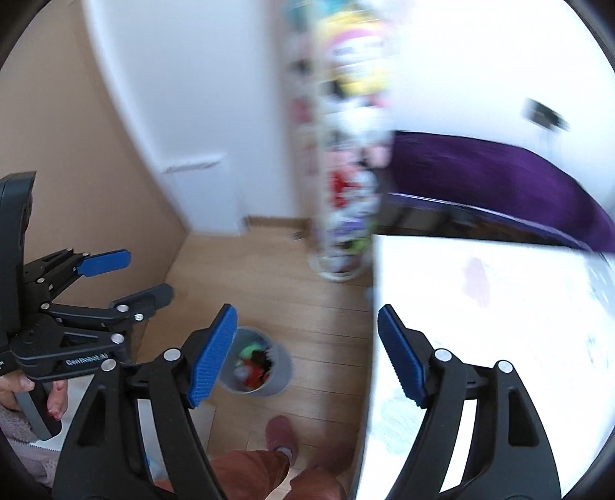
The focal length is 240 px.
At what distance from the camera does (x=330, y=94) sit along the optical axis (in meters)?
0.438

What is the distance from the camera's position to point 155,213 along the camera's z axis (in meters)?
1.050

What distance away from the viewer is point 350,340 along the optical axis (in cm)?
91.0

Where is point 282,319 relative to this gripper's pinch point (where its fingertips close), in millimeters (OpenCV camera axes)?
(-108, 280, 866)

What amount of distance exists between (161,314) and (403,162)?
4.226 feet

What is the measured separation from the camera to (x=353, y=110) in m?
0.473

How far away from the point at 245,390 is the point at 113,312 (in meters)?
0.832

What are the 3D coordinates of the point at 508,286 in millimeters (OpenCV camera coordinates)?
(540, 106, 455)

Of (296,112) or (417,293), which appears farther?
(296,112)

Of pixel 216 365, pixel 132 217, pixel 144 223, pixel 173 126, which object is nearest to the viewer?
pixel 216 365

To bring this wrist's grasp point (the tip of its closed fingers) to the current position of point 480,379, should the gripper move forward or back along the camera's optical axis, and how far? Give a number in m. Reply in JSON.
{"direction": "back", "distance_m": 0.071}

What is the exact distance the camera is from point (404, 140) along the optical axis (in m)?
0.635

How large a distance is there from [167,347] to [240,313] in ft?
1.428

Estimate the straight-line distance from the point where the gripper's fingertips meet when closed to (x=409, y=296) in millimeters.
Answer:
434

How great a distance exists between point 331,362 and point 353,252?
0.459 m

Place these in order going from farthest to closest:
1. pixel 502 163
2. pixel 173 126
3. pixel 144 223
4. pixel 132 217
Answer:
pixel 144 223 > pixel 132 217 > pixel 173 126 > pixel 502 163

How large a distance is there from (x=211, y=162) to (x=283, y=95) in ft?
1.525

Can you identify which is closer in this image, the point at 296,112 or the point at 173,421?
the point at 173,421

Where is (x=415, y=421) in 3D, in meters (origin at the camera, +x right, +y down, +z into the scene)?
(0.211, 0.340, 0.331)

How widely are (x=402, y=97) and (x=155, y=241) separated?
129.2cm

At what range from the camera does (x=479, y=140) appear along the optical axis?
1.969 feet

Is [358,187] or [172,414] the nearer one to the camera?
[172,414]

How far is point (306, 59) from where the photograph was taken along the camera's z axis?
1.281 ft

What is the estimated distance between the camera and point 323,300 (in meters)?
1.028

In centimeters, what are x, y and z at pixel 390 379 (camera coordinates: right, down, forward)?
(16.4, 26.0, 39.3)

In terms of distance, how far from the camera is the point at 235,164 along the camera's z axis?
0.985 metres

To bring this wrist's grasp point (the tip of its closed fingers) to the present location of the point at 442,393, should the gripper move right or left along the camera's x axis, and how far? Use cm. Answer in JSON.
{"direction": "right", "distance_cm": 4.1}
